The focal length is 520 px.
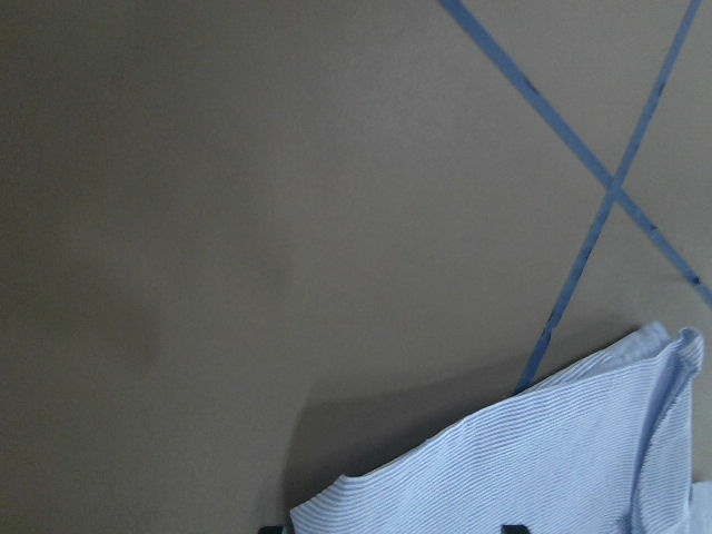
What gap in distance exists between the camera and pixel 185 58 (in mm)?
188

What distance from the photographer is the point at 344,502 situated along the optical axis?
0.731ft

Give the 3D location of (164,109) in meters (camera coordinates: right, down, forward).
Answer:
(-0.070, -0.058, 0.187)

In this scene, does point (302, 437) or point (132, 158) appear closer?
point (132, 158)

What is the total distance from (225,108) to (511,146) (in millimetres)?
152

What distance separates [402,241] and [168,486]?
0.471 feet

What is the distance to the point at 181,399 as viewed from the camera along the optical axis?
20.2 cm

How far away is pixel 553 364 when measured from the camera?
308 mm

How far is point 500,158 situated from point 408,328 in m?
0.102

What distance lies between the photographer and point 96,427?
0.187 m

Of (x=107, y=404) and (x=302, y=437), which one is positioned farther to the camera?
(x=302, y=437)

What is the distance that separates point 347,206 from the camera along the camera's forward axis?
230 millimetres

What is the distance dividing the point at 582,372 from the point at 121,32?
0.966 feet

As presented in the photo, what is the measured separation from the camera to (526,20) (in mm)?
264

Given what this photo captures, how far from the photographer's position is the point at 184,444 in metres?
0.204

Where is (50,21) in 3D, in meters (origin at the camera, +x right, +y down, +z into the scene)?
(-0.100, -0.081, 0.167)

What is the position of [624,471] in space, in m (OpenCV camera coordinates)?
(0.181, 0.136, 0.348)

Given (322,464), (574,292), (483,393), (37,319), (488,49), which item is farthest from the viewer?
(574,292)

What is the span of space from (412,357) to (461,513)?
0.294 feet

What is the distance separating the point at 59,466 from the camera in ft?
0.599

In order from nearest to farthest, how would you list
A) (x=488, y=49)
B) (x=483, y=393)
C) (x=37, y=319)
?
1. (x=37, y=319)
2. (x=488, y=49)
3. (x=483, y=393)

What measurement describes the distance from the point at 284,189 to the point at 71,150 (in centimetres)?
7.8

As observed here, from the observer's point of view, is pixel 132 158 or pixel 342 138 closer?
pixel 132 158
